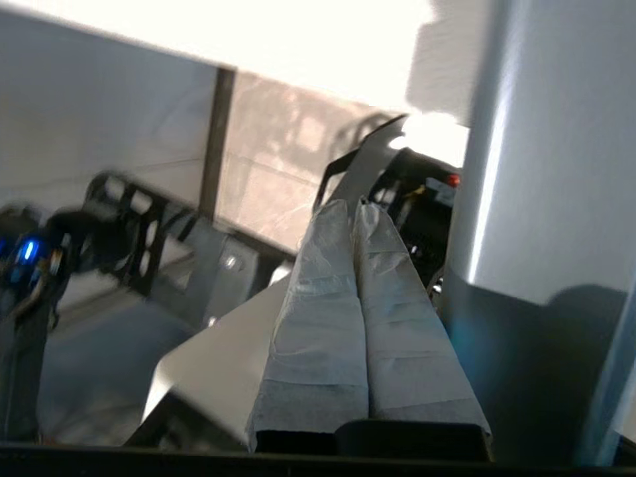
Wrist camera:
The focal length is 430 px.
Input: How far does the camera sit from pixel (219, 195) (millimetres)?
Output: 1388 millimetres
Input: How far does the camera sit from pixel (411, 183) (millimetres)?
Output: 953 millimetres
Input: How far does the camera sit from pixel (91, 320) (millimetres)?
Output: 1091 millimetres
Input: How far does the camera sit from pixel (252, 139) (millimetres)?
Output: 1269 millimetres
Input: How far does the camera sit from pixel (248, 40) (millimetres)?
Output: 383 millimetres
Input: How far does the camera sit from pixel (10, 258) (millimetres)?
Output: 417 millimetres
